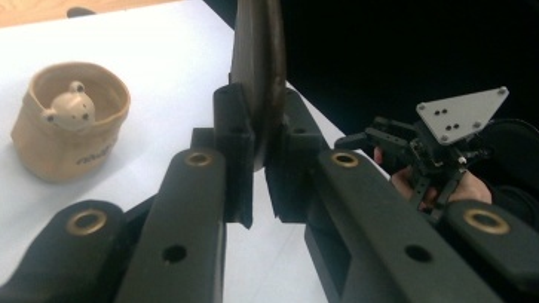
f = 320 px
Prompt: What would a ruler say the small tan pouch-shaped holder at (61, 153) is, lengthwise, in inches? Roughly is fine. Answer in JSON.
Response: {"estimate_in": 4}

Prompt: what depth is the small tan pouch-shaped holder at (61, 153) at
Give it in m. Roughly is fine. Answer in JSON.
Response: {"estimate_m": 0.25}

